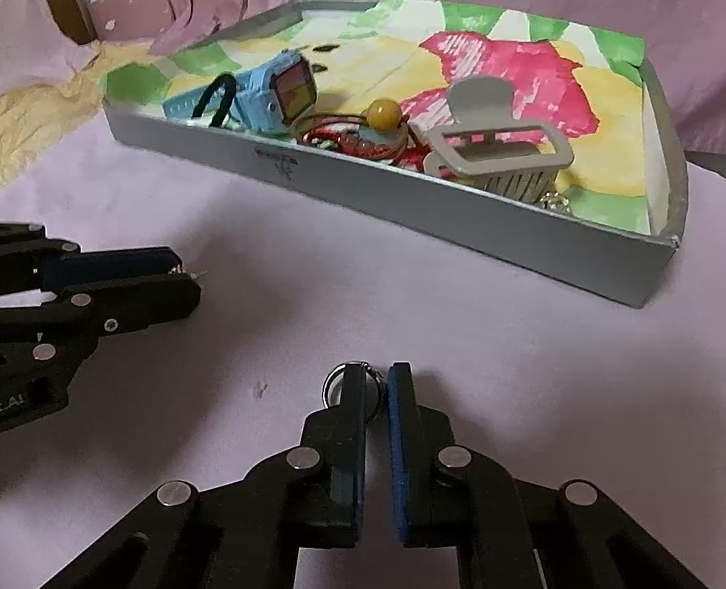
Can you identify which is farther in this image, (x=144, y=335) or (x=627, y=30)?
(x=627, y=30)

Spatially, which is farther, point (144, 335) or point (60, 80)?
point (60, 80)

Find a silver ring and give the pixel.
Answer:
(337,383)

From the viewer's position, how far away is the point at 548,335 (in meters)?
0.137

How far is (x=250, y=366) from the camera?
139 millimetres

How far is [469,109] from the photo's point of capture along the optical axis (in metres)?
0.163

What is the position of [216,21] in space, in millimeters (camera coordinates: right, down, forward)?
(-571, -1041, 1274)

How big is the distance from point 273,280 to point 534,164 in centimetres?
11.2

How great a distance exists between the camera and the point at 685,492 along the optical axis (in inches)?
3.69

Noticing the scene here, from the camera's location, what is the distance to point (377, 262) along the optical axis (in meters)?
0.163

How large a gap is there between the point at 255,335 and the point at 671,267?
0.585 ft

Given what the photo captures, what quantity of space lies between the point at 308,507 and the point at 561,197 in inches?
6.04

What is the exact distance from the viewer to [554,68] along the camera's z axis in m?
0.251

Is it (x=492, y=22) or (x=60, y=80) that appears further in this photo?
(x=60, y=80)

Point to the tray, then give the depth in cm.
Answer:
(434, 214), 15.4 cm

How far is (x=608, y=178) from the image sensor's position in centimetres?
18.1

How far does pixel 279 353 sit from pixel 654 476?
0.443ft

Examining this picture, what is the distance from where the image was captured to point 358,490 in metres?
0.073

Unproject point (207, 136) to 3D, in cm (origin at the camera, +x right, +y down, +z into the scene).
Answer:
(-7.7, -7.7, 18.5)
